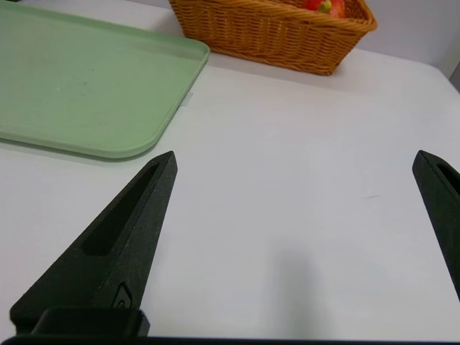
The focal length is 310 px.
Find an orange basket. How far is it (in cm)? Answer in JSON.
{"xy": [271, 32], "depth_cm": 40.8}
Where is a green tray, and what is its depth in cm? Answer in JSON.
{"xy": [75, 82], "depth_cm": 32.9}
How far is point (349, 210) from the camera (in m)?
0.261
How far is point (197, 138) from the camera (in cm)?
29.7
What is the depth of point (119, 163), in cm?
25.4
